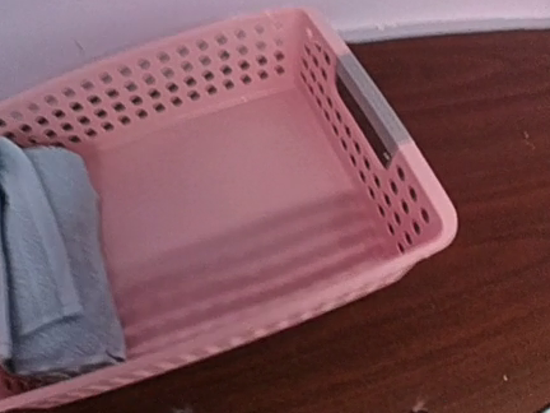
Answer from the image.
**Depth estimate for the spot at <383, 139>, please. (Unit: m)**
0.250 metres.

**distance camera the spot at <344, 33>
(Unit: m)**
Roughly 0.404 metres.

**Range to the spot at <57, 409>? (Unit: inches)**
Close to 9.7 inches.

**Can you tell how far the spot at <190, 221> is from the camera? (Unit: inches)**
12.1 inches from the camera.

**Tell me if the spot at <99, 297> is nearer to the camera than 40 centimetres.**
Yes.

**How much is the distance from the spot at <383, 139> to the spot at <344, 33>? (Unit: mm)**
approx 204 millimetres

